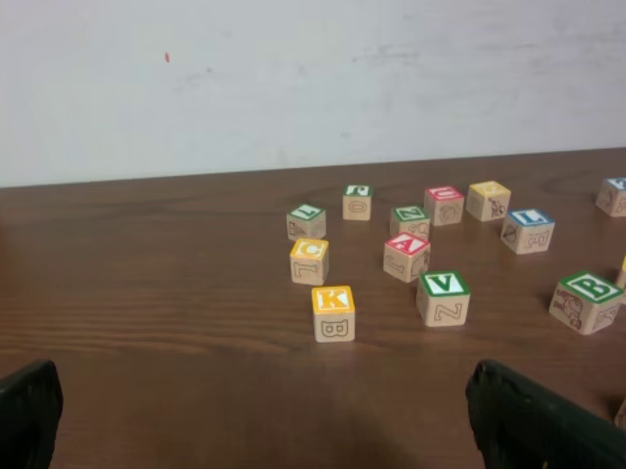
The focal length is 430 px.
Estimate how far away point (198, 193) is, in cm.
58.1
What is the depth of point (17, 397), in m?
0.080
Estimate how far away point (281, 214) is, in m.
0.504
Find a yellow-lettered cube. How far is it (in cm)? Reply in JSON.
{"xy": [333, 305], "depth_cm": 31.5}
